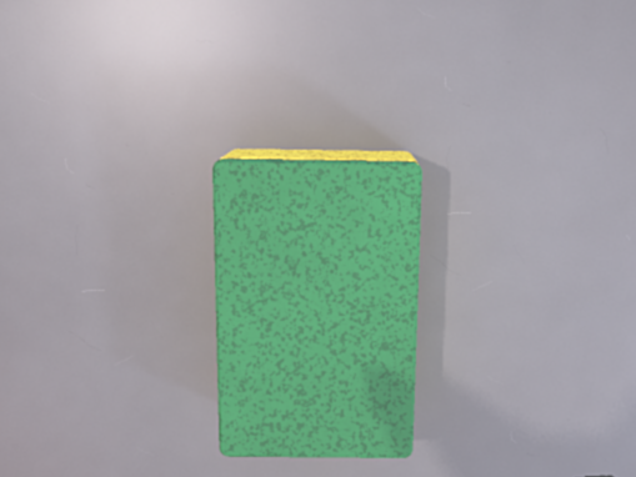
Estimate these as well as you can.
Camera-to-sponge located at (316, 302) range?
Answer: 0.283 meters.
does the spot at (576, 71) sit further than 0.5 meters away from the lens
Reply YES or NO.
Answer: NO.
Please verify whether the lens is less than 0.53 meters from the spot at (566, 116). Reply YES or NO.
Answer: YES.
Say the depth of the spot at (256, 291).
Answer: 0.283 meters.
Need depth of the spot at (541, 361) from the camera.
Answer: 0.327 meters.
